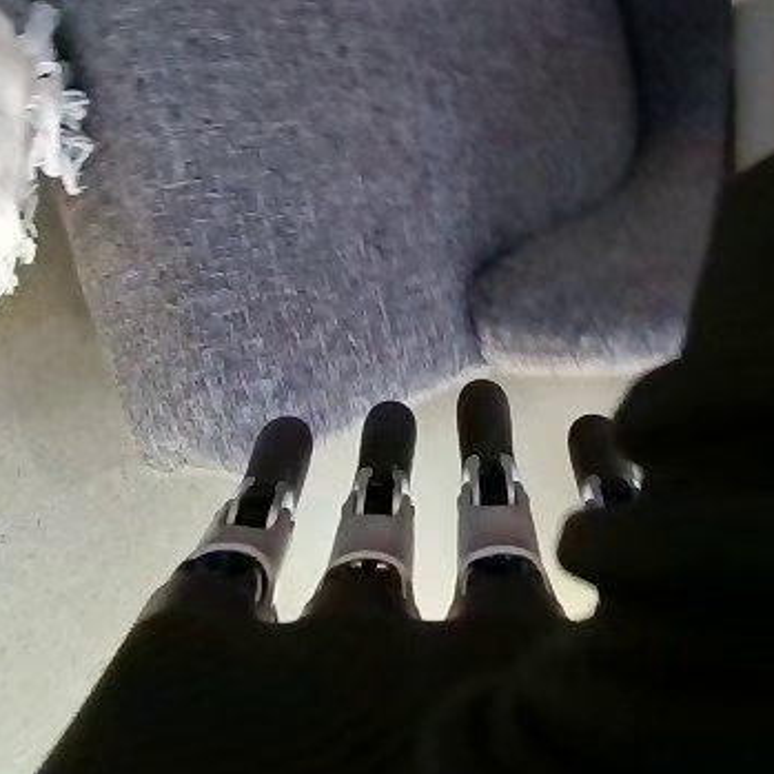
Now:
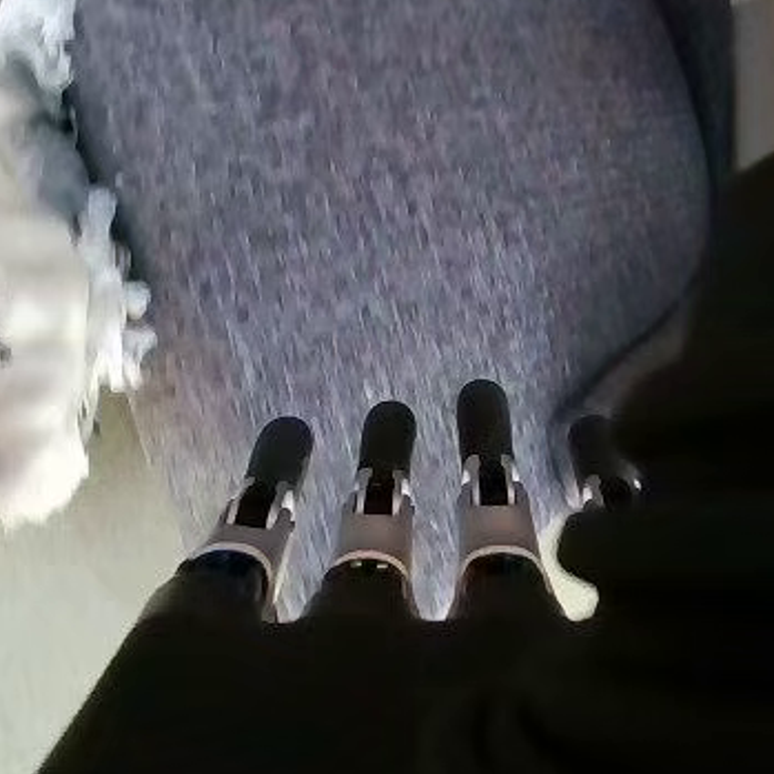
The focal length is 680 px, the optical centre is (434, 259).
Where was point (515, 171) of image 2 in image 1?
[445, 45]
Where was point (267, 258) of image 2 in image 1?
[199, 66]
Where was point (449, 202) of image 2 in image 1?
[378, 55]
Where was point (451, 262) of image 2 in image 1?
[377, 109]
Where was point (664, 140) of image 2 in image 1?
[593, 58]
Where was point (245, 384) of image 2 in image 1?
[175, 178]
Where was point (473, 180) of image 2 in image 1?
[403, 42]
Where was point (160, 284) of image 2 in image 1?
[98, 89]
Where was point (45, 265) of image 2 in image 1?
out of view
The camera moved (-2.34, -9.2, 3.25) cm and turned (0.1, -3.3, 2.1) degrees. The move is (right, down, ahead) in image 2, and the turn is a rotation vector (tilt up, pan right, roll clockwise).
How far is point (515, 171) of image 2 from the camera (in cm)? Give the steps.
Same point in image 1: (445, 45)
Lens distortion: small
Corrected for the turn = (445, 45) rotated by (-0.1, 3.3, -2.1) degrees = (476, 45)
Disparity in y = 45 − 171 = -126 px
Pixels from centre = 45 − 259 = -214 px
Depth = (focal length × move down − pixels from centre × move ahead) ÷ disparity = (680 × (-9.2) − (-214) × 3.25) ÷ (-126) = (-6256 − (-695.5)) ÷ (-126) = -5560.5 ÷ (-126) = 44.1 cm
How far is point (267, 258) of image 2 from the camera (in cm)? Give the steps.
Same point in image 1: (199, 66)
Lens distortion: small
Corrected for the turn = (199, 66) rotated by (-0.1, 3.3, -2.1) degrees = (235, 79)
Disparity in y = 79 − 258 = -179 px
Pixels from centre = 79 − 259 = -180 px
Depth = (focal length × move down − pixels from centre × move ahead) ÷ disparity = (680 × (-9.2) − (-180) × 3.25) ÷ (-179) = (-6256 − (-585)) ÷ (-179) = -5671 ÷ (-179) = 31.7 cm
